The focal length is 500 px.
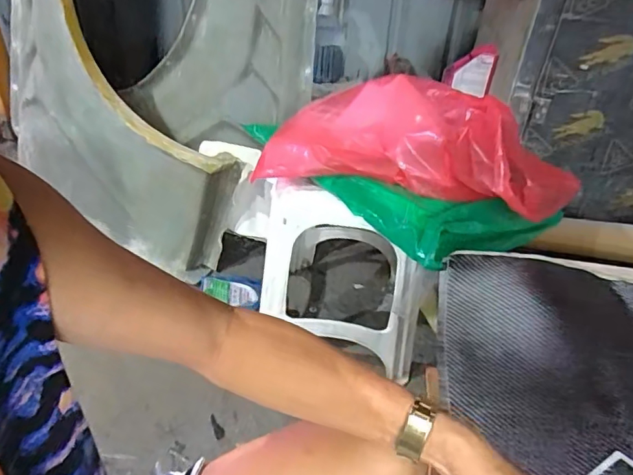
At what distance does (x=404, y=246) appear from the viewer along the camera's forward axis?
2.611ft

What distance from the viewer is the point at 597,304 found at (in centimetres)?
71.5

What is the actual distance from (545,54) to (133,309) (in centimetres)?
109.9

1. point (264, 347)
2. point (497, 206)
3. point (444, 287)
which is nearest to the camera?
point (264, 347)

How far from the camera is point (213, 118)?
51.43 inches

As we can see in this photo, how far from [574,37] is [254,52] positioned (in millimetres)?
752

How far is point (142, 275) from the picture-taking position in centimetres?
35.9

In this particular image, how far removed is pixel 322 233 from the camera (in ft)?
4.320

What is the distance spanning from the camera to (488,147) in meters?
0.805

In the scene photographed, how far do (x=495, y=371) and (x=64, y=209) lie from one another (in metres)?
0.540

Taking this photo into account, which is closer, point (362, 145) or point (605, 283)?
point (605, 283)

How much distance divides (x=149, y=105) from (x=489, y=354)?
1103 millimetres

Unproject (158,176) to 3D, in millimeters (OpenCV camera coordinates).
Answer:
(-406, -157, 1284)

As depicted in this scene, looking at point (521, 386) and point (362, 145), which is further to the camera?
point (362, 145)

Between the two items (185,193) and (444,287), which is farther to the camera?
(185,193)

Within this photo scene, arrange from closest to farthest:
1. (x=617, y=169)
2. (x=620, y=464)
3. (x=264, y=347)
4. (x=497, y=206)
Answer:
(x=264, y=347) → (x=620, y=464) → (x=497, y=206) → (x=617, y=169)

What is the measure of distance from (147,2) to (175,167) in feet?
2.990

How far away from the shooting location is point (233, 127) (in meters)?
1.297

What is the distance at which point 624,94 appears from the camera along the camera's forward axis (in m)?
1.128

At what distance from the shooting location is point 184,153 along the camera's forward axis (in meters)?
1.162

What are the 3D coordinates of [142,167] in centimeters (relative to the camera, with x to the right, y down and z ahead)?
(-44.6, -18.0, 128.2)

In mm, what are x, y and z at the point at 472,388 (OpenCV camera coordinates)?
(194, 188, 621)

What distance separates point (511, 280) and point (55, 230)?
62.0 centimetres
